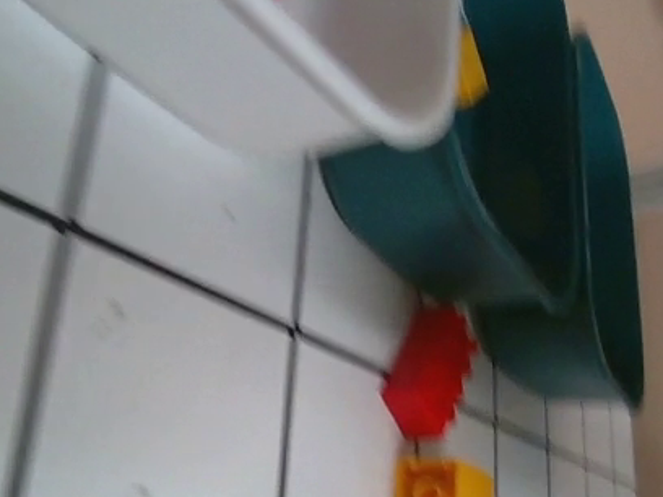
What's the end-to-end length of the red plastic brick at [423, 392]? 67 millimetres
What's the red plastic brick at [423, 392]'s width? 34 millimetres
Find the distance between the red plastic brick at [423, 392] and the camera. 287 millimetres
